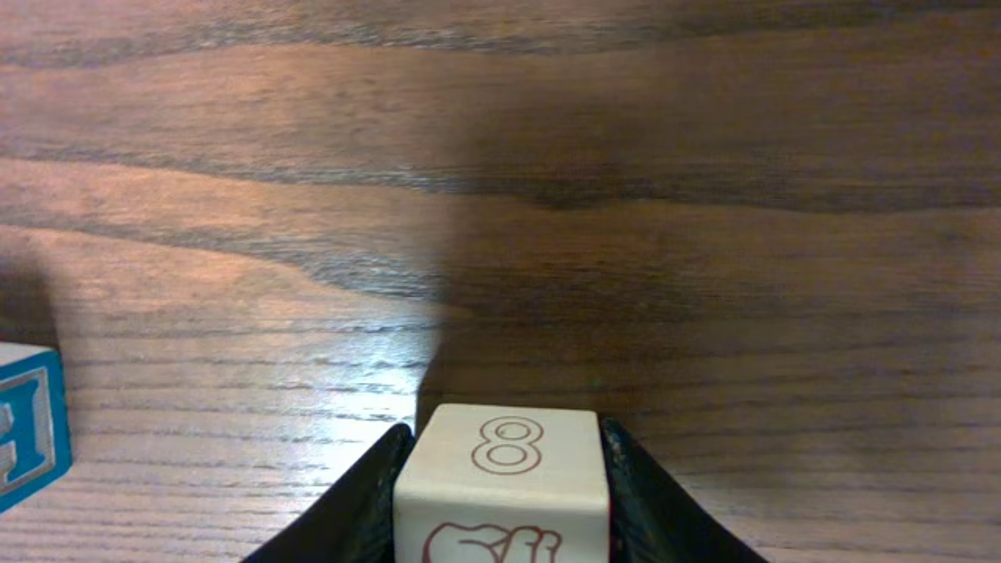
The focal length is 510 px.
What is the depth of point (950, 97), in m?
0.079
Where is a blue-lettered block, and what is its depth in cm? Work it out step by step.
Pixel: (28, 426)
Edge pixels: (35, 346), (35, 493)
Span in pixels = 493 - 346 = 147 px
True span: about 3.1 cm
Distance from the camera = focal length * true span / span in pixels = 510 * 3.1 / 147 = 10.8 cm
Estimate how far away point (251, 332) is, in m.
0.102
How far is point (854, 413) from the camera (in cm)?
9.0
